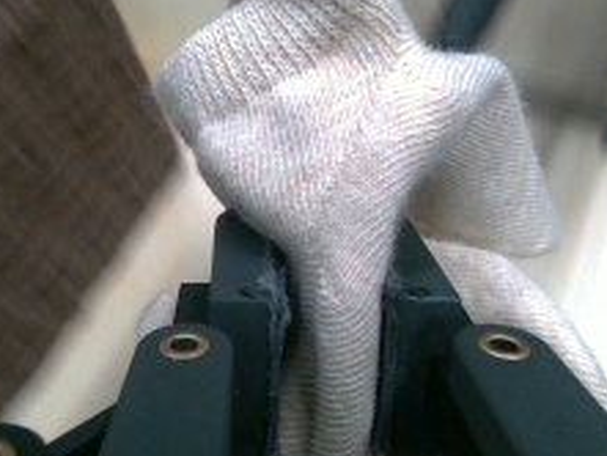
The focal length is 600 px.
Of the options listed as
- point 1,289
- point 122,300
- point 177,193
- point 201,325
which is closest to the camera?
point 201,325

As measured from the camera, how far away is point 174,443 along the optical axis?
5.6 centimetres

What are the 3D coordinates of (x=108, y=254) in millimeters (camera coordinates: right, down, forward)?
(-80, 11, 239)

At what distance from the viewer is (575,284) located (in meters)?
0.224

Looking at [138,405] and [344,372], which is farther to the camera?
[344,372]

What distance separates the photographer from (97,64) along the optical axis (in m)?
0.197

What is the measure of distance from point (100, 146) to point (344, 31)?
0.487 ft

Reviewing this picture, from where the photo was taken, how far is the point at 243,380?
0.266ft

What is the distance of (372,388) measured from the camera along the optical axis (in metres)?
0.088

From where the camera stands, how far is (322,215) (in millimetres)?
86

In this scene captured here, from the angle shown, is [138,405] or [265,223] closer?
[138,405]

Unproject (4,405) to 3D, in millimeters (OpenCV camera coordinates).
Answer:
(-111, 65, 212)

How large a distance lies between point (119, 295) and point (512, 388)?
0.653 ft

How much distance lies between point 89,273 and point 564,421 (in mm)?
203

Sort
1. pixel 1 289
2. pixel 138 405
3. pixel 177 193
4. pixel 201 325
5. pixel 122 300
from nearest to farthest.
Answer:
pixel 138 405
pixel 201 325
pixel 1 289
pixel 122 300
pixel 177 193

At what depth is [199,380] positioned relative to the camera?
0.066 m

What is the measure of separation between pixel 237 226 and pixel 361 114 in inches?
1.04

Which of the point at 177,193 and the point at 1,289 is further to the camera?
the point at 177,193

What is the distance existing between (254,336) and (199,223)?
0.585 ft

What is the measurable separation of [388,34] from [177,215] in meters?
0.183

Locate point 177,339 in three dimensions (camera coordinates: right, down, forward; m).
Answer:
(-0.016, 0.014, 0.073)

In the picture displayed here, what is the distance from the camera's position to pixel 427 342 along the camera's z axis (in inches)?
3.28

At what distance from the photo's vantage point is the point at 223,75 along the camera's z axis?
92mm
